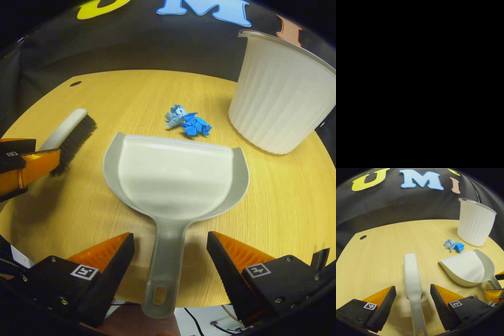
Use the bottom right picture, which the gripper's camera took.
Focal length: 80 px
[request] how far apart the wooden desktop at <378, 257> and the small white broom at <412, 277>
(a) 19cm (b) 37cm (c) 10cm
[reply] (a) 19cm
[request] how far apart the spot at <383, 201> and the spot at <377, 210>
(a) 9cm (b) 5cm
[reply] (a) 9cm
[request] how far apart the spot at <457, 216> and the spot at <371, 254>
(a) 148cm (b) 86cm
[reply] (b) 86cm
[request] how far apart the spot at <396, 263> and the spot at <390, 268>
(a) 3cm (b) 5cm (c) 8cm (d) 12cm
[reply] (a) 3cm
[request] Which of the small white broom at <412, 277> or the spot at <377, 210> is the shorter distance from the camera?
(a) the spot at <377, 210> (b) the small white broom at <412, 277>
[reply] (b) the small white broom at <412, 277>
[request] Note to self: check how much farther the wooden desktop at <378, 257> is from the camera than the spot at <390, 268>.
(a) 7cm (b) 4cm
[reply] (b) 4cm
[request] how much farther is the spot at <457, 216> compared to the spot at <371, 254>
(a) 22cm (b) 109cm (c) 64cm (d) 38cm
[reply] (d) 38cm
